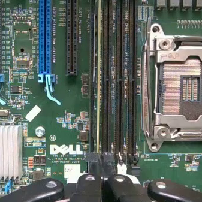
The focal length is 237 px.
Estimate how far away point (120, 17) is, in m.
0.19
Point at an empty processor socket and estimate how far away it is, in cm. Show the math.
Location: (190, 87)
Endpoints: (188, 35), (189, 141)
Apparent size = √((189 − 188)² + (141 − 35)²) = 106 px
True size ≈ 8.4 cm
Depth = focal length × true size ÷ apparent size = 237 × 8.4 ÷ 106 = 18.8 cm
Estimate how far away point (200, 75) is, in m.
0.19
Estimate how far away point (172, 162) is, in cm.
19.3
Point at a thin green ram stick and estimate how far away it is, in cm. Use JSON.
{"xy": [99, 60], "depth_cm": 18.5}
